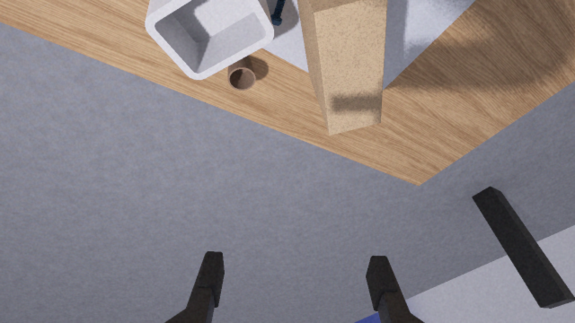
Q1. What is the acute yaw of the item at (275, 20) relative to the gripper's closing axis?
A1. Roughly 74 degrees

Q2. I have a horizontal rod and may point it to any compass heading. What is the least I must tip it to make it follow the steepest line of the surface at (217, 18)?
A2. Roughly 0 degrees

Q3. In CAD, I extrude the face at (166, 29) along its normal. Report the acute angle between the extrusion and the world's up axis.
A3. Roughly 90 degrees

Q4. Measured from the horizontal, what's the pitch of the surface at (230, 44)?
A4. Roughly 90 degrees

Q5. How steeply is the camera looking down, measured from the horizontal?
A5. Roughly 39 degrees

